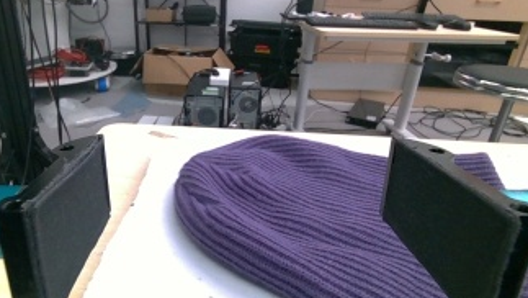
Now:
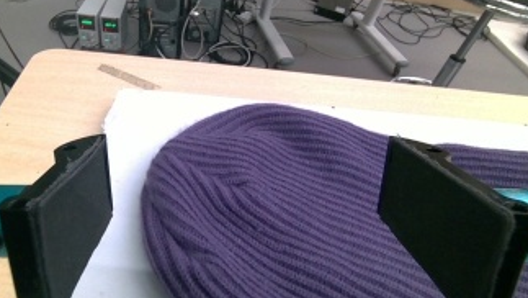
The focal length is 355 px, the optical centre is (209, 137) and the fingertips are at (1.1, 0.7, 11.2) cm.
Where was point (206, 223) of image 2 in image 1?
[218, 192]
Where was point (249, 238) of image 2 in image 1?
[250, 203]
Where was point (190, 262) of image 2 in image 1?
[205, 207]
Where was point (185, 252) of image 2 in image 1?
[202, 203]
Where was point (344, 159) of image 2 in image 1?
[329, 164]
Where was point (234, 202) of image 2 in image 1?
[240, 181]
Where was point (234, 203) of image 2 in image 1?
[240, 182]
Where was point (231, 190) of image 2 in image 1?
[238, 175]
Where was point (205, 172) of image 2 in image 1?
[220, 167]
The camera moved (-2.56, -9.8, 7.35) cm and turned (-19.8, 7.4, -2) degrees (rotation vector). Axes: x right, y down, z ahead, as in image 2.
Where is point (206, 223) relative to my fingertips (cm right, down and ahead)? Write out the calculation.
Same point in image 1: (218, 192)
Lens distortion: small
Corrected for the turn = (218, 192) rotated by (19.8, -7.4, 2) degrees = (172, 67)
Disparity in y = 67 - 223 = -156 px
Pixels from centre = 67 - 137 = -70 px
Depth = (focal length · move down - pixels from centre · move ahead) / disparity = (355 · (-9.8) - (-70) · 7.35) / (-156) = (-3479 - (-514.5)) / (-156) = -2964.5 / (-156) = 19.0 cm
Right of the camera = (x - centre x) · depth / focal length = (206 - 209) · 19.0 / 355 = -0.2 cm
Down from the camera = (y - centre y) · depth / focal length = (223 - 137) · 19.0 / 355 = 4.6 cm
From the fingertips = (right, down, depth) - fingertips = (-0.2, 4.6, 19.0) - (1.1, 0.7, 11.2) = (-1.3, 3.9, 7.8) cm
Would closing now pinch that exact spot? no
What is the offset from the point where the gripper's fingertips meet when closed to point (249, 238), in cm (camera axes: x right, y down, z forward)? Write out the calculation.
Same point in image 1: (250, 203)
Lens distortion: small
Corrected for the turn = (250, 203) rotated by (19.8, -7.4, 2) degrees = (203, 79)
Disparity in y = 79 - 238 = -159 px
Pixels from centre = 79 - 137 = -58 px
Depth = (focal length · move down - pixels from centre · move ahead) / disparity = (355 · (-9.8) - (-58) · 7.35) / (-159) = (-3479 - (-426.3)) / (-159) = -3052.7 / (-159) = 19.2 cm
Right of the camera = (x - centre x) · depth / focal length = (249 - 209) · 19.2 / 355 = 2.2 cm
Down from the camera = (y - centre y) · depth / focal length = (238 - 137) · 19.2 / 355 = 5.5 cm
From the fingertips = (right, down, depth) - fingertips = (2.2, 5.5, 19.2) - (1.1, 0.7, 11.2) = (1.1, 4.8, 8.0) cm
Would closing now pinch that exact spot? no
